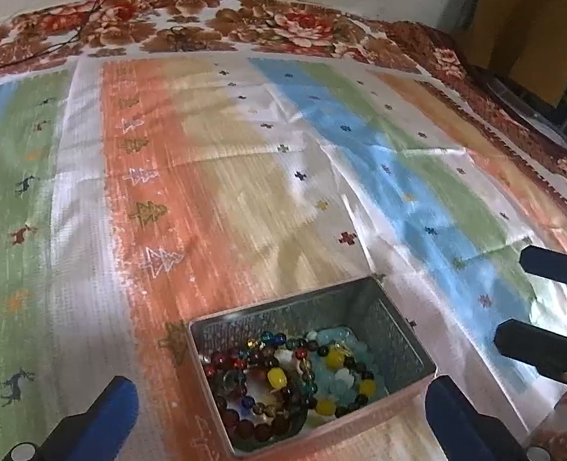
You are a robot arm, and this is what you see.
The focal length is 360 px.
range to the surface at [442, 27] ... 1215 mm
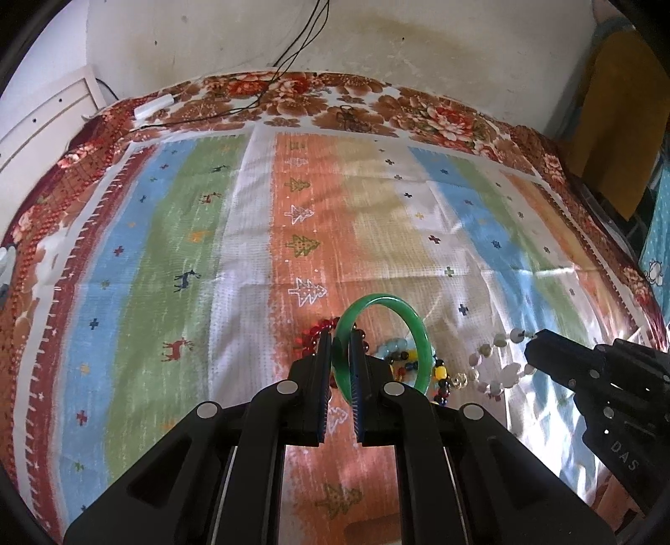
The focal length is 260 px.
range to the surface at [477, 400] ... 228 mm
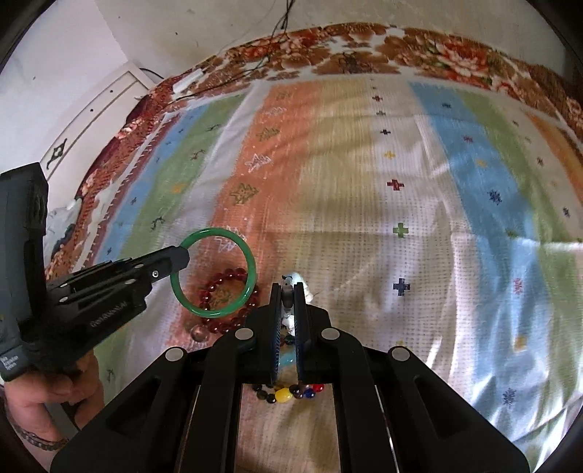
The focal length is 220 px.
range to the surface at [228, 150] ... 354 mm
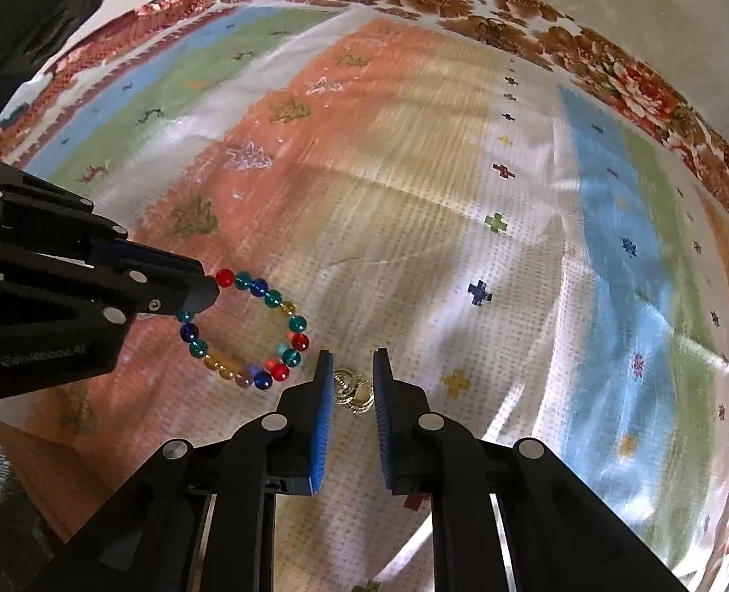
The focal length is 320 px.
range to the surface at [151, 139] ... 223 mm
